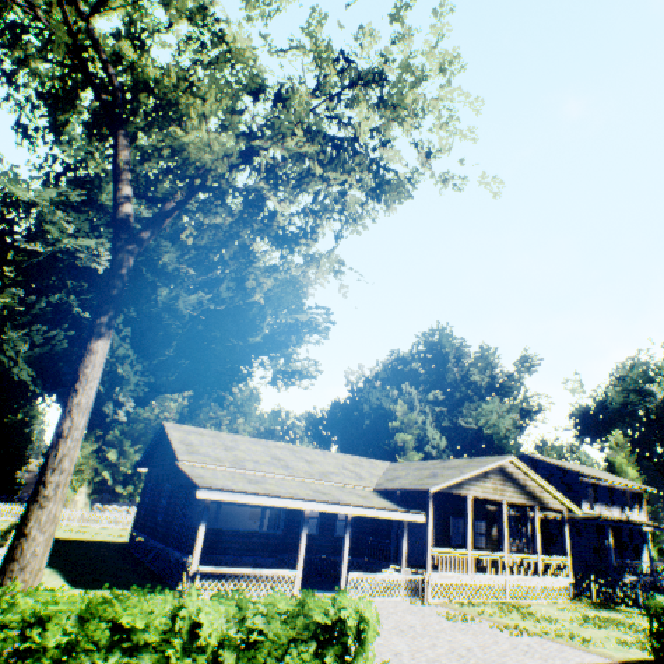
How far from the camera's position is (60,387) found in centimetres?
4250

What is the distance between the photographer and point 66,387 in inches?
1804

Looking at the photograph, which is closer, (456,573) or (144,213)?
(456,573)

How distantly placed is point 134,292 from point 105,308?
120 feet

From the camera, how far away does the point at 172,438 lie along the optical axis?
22.6 meters

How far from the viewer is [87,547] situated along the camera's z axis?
86.0ft

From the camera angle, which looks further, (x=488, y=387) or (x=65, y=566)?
(x=488, y=387)

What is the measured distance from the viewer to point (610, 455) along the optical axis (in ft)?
221

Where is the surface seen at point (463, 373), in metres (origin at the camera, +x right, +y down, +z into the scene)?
(18.12, 5.71, 60.53)

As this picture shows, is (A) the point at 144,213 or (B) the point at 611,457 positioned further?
(B) the point at 611,457

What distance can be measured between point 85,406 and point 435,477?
1728 centimetres

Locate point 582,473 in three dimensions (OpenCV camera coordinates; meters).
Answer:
(21.56, 12.11, 37.70)

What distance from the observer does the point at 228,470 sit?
20485 mm

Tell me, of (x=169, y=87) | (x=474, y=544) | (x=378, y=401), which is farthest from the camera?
(x=378, y=401)

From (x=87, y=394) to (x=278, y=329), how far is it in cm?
4521

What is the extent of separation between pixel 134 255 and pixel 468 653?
13.5 m

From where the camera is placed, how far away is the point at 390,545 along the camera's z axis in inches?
877

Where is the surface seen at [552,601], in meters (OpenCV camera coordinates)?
(11.27, 13.69, 22.63)

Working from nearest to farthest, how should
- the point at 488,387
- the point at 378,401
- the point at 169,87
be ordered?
1. the point at 169,87
2. the point at 378,401
3. the point at 488,387

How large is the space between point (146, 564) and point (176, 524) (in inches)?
159

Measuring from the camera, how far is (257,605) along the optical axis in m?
6.64

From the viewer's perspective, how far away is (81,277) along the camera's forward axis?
45.1 metres

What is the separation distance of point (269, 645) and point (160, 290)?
43316 mm
